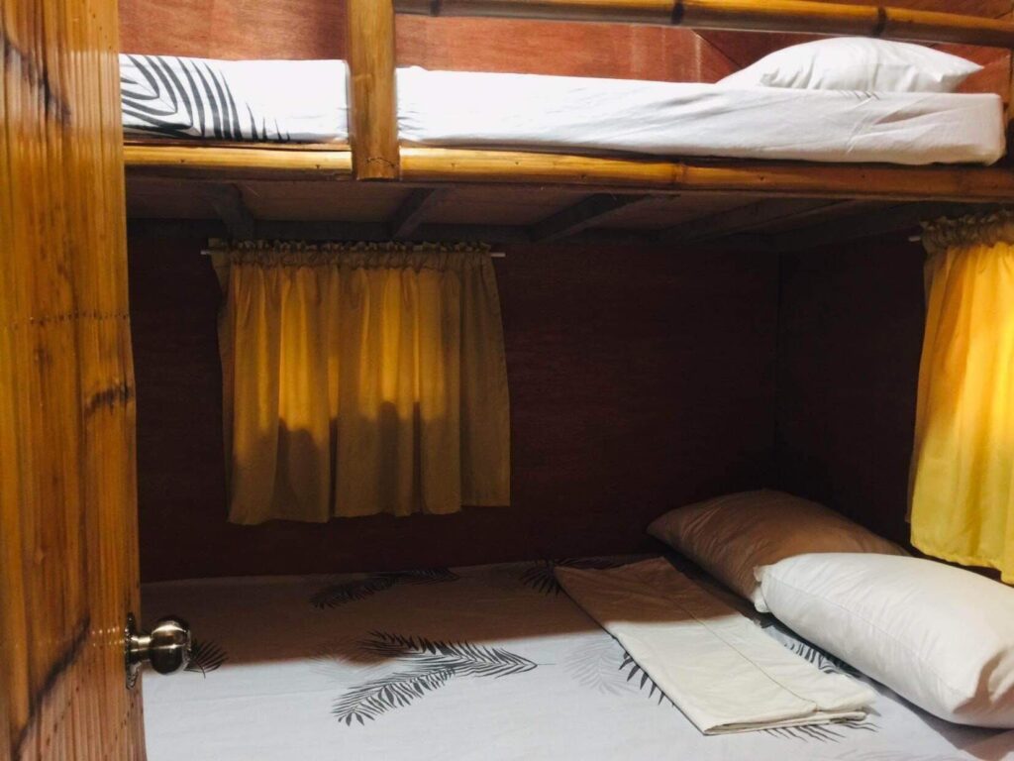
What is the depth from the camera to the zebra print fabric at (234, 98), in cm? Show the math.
Edges: (121, 96), (348, 103)
Actual span across the view ≈ 38.8 cm
Span in pixels = √((348 - 121)² + (103 - 96)²) = 227 px
Focal length ≈ 790 px
Distance = focal length × actual span / span in pixels = 790 × 38.8 / 227 = 135.0 cm
